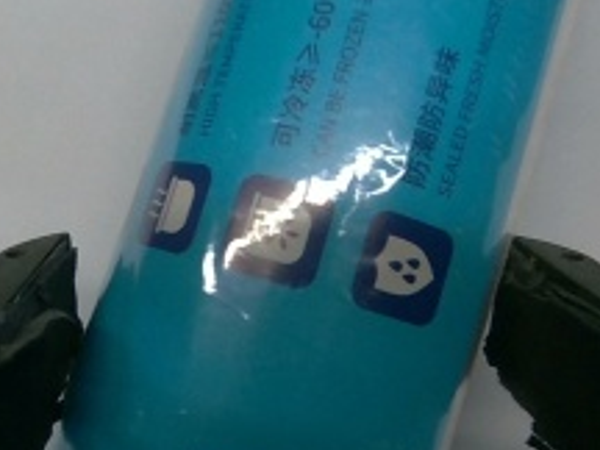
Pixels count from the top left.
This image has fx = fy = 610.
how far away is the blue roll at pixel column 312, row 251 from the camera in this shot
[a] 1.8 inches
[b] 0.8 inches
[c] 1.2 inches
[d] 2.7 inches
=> d
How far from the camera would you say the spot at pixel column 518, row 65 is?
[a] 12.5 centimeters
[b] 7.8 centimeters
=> b
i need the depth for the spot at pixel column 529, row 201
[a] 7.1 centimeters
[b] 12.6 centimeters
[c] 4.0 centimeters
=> b
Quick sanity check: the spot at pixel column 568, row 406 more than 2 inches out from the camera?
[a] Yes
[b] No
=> a
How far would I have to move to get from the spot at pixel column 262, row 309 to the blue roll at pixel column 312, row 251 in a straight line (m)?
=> 0.009 meters
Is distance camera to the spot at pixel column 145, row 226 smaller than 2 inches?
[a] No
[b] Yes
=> a
